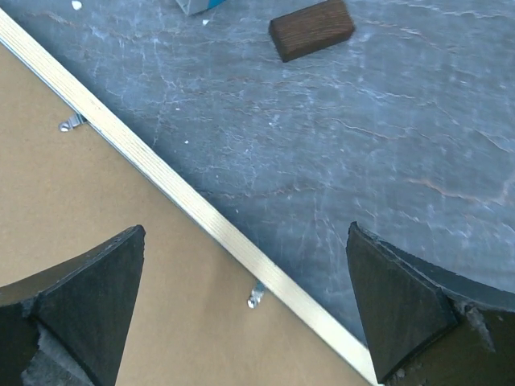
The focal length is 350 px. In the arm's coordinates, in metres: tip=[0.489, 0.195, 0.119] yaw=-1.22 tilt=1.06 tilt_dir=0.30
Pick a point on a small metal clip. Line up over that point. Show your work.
Small metal clip: at (76, 120)
Going straight down, the gripper lands at: (235, 240)
Gap right in the picture ~ -0.111 m
Gap up in the picture ~ 0.083 m
Picture right, in the arm's axes = (cos(yaw), sin(yaw)) = (cos(-1.22), sin(-1.22)) = (0.344, -0.939)
Picture up, in the arm's axes = (-sin(yaw), cos(yaw)) = (0.939, 0.344)
Move = gap right * picture right + gap up * picture up = -0.111 * (0.344, -0.939) + 0.083 * (0.939, 0.344) = (0.040, 0.133) m
New position = tip + move = (0.489, 0.195) + (0.040, 0.133) = (0.529, 0.328) m
Distance to move = sqrt(0.040**2 + 0.133**2) = 0.139 m
Lined up before the move (within 0.02 m)? 0.139 >= 0.02, so no
